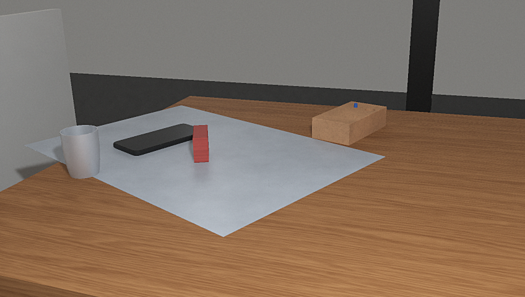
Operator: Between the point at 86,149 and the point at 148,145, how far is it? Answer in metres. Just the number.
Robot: 0.133
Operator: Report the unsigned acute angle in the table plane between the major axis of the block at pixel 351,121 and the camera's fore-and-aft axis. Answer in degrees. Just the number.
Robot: 38
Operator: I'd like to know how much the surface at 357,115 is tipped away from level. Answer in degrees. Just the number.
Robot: 1
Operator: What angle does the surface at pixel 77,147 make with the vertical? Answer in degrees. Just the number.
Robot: 1
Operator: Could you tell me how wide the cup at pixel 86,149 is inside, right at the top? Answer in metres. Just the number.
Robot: 0.047
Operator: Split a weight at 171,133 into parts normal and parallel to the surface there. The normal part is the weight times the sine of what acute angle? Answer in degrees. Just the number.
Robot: 90
